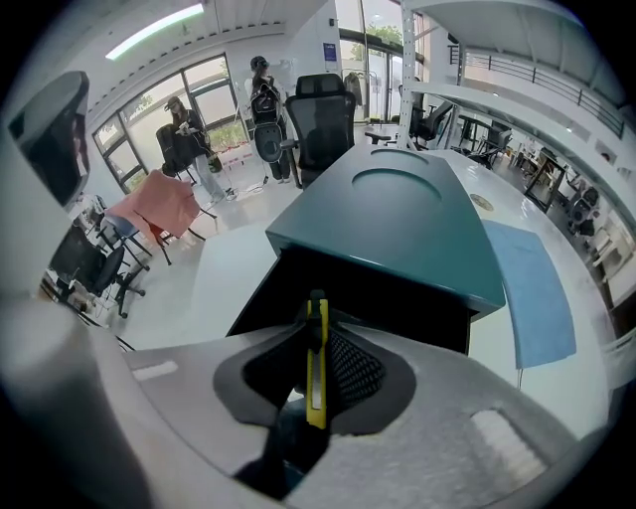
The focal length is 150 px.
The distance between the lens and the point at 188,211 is 4 ft.
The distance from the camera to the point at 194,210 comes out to 4 ft.
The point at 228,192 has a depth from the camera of 7 ft.
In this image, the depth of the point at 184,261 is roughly 5 ft.
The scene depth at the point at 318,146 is 3 ft.
